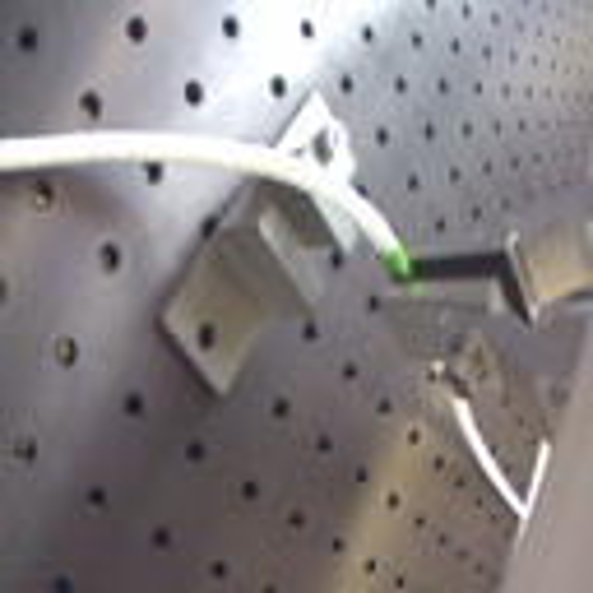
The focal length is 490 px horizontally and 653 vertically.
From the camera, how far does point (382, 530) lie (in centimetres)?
21.2

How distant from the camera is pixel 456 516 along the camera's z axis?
0.25 meters

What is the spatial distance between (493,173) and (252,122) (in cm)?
16.2

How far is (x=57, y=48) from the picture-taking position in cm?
12.5

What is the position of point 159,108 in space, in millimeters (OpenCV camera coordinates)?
(-45, -46, 146)

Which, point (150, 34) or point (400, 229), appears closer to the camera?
point (150, 34)

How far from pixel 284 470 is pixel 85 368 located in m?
0.08

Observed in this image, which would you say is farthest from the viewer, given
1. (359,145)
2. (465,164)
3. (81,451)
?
(465,164)

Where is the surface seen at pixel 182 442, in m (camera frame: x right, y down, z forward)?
(-0.038, 0.035, 0.153)

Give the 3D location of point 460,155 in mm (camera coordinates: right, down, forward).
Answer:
(85, -58, 244)

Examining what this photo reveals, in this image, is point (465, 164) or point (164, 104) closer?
point (164, 104)

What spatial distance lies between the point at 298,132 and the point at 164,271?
0.06 meters

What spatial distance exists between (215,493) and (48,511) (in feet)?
0.19

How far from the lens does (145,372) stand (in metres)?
0.15

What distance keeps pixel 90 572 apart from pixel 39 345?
0.182ft

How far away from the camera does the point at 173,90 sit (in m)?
0.15

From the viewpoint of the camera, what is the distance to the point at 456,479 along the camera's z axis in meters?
0.25

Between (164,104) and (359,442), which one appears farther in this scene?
(359,442)

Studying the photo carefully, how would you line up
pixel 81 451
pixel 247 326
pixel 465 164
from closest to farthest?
1. pixel 81 451
2. pixel 247 326
3. pixel 465 164

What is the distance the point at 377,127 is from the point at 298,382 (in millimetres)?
90

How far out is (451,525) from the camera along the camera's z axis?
24.7 cm

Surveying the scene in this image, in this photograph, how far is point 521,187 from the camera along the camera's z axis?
28.6cm

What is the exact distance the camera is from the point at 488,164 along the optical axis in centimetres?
26.3
